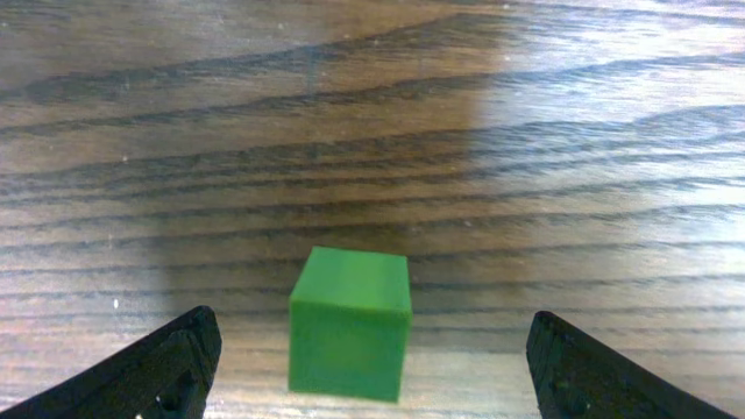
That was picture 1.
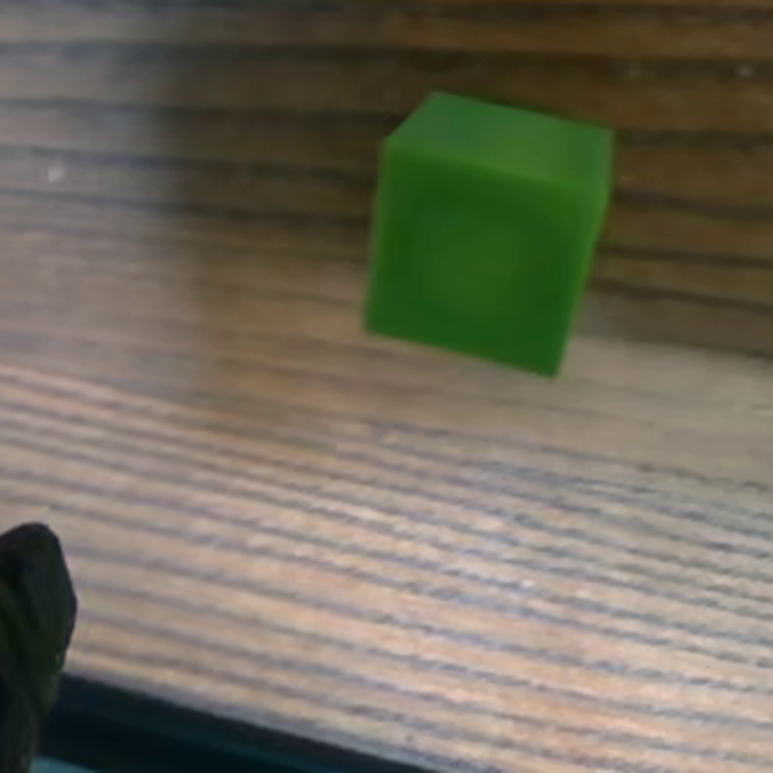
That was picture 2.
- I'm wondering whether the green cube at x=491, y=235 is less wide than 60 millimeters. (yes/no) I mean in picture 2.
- Yes
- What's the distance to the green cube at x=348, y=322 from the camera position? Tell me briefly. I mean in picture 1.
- Roughly 81 millimeters.
